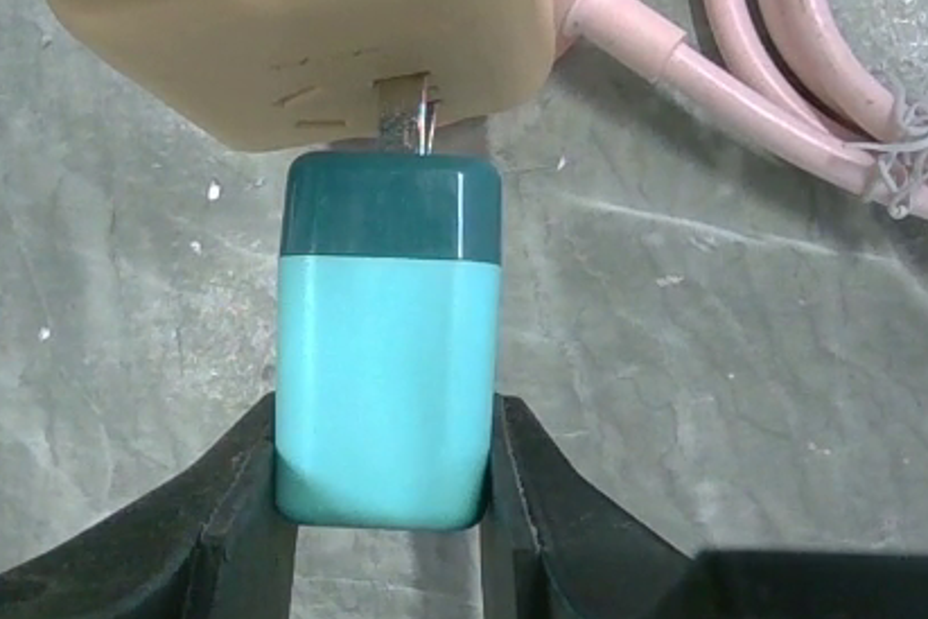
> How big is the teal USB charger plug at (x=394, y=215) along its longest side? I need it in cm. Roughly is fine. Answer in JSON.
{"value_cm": 4}
